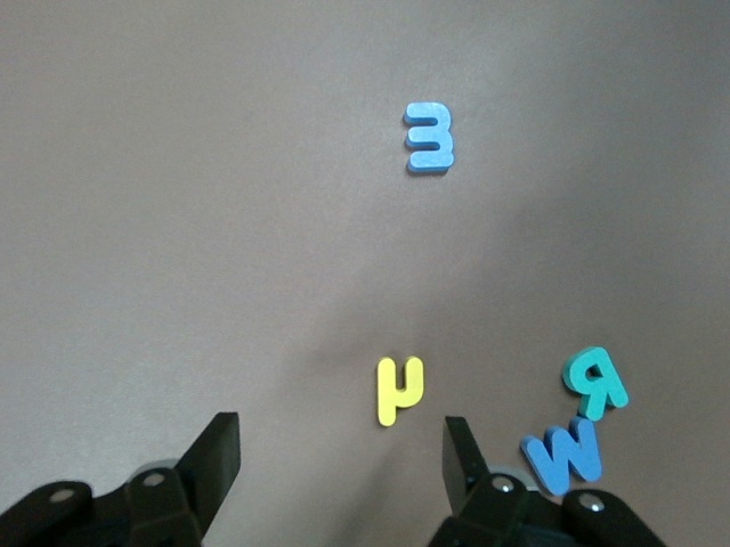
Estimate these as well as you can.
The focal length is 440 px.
### How far would I have to move to get from the yellow lowercase letter at (x=387, y=396) to the point at (x=386, y=374) in a straight line (centimetres)?
1.1 centimeters

### If I'm looking through this camera, how far away is the yellow lowercase letter at (x=387, y=396) (centimetres)?
22.4 centimeters

### Checking: how far is the point at (x=86, y=76) from my camera right now (centimetres)?
23.3 centimeters

### Give me the depth of the point at (x=558, y=388). Measure in centimetres.
23.9 centimeters

### From the camera's point of view, is the point at (x=663, y=86) or the point at (x=386, y=374) farther away?
the point at (x=663, y=86)

